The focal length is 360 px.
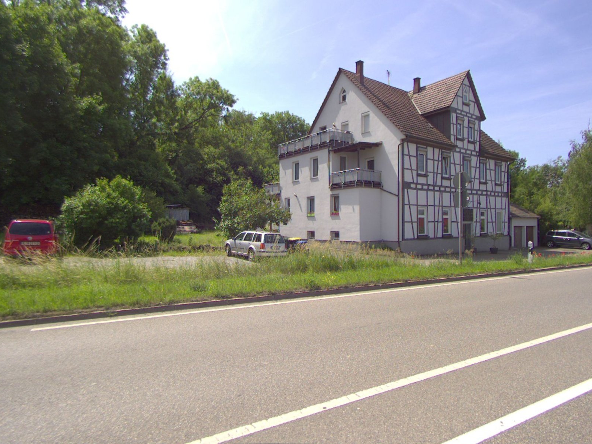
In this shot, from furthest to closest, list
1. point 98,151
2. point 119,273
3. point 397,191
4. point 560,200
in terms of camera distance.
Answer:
point 560,200
point 98,151
point 397,191
point 119,273

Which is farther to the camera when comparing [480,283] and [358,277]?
[480,283]

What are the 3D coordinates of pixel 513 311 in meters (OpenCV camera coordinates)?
(3.80, 1.51, 6.59)

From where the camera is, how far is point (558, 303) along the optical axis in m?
7.43

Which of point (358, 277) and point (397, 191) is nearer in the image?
point (358, 277)

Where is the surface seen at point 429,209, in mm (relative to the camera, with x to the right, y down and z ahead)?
(10007, -924, 27932)

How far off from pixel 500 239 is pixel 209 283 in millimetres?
34308

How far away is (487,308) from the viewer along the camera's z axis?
271 inches

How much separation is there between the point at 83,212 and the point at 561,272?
19562mm

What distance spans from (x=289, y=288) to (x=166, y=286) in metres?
2.48

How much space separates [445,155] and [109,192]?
2444 centimetres

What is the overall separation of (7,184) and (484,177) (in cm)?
3717

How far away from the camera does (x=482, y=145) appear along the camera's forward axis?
1311 inches

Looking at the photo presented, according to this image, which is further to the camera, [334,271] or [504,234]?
[504,234]

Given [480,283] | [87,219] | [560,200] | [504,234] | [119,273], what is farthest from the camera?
[560,200]

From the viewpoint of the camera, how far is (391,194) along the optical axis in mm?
26103

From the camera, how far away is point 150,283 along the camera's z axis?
6806 mm

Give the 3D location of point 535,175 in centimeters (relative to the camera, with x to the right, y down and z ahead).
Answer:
(4033, -749, 6387)

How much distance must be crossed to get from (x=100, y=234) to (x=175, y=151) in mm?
36041

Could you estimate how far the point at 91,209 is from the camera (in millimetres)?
17149

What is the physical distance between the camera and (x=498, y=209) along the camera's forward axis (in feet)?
114

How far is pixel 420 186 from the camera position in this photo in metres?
27.2

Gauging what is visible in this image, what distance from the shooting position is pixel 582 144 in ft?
139
